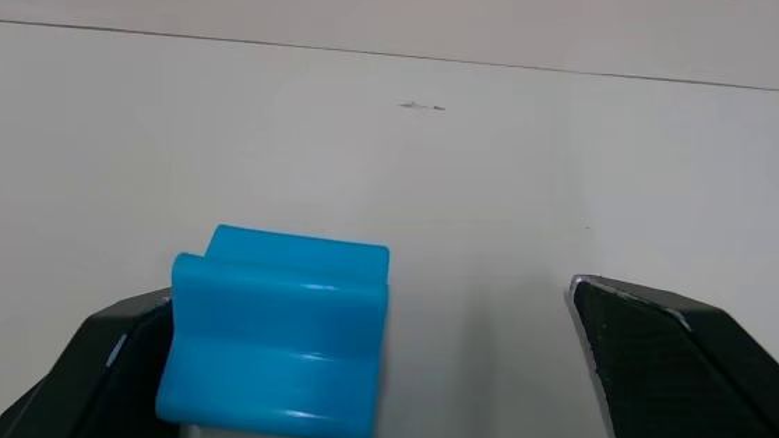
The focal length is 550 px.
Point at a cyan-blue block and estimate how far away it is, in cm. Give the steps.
Location: (274, 335)
Edge pixels: (174, 320), (383, 347)
Size in pixels = sqrt((383 - 174)^2 + (347 - 320)^2) = 211 px
True size ≈ 3.0 cm
Depth = focal length * true size / size in pixels = 550 * 3.0 / 211 = 7.8 cm
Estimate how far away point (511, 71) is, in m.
0.15
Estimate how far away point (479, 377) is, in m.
0.10
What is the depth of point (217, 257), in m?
0.08
